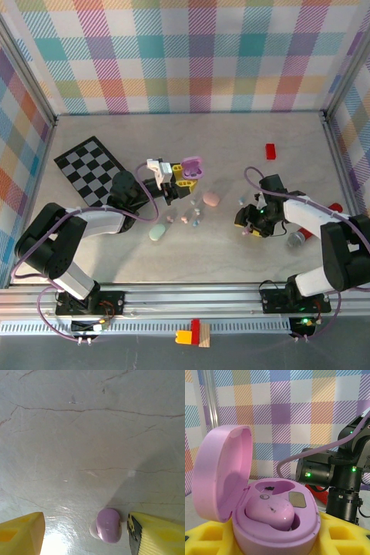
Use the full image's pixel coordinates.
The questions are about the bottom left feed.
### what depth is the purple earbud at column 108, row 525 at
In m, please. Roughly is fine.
about 0.09m

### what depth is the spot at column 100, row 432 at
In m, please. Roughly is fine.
about 0.08m

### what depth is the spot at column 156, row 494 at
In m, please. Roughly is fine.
about 0.08m

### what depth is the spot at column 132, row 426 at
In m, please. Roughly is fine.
about 0.07m

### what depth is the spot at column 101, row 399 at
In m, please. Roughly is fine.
about 0.07m

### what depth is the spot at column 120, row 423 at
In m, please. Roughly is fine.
about 0.07m

